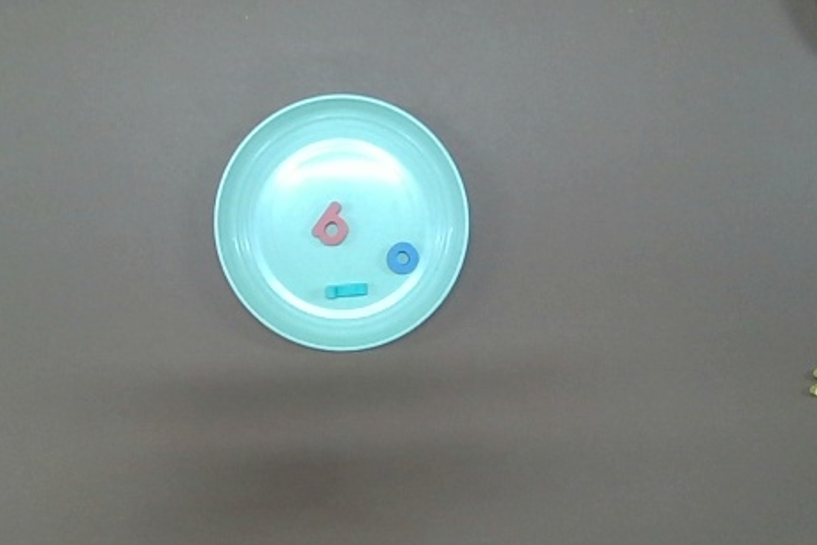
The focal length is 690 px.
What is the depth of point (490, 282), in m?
0.56
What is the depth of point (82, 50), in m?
0.54
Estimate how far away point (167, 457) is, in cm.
58.2
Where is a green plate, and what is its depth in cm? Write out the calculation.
Position in the image: (283, 181)
Edge pixels: (342, 94), (342, 351)
Apparent size = 351 - 94 = 257 px
Physical size ≈ 19.9 cm
Depth = focal length × physical size / apparent size = 690 × 19.9 / 257 = 53.4 cm
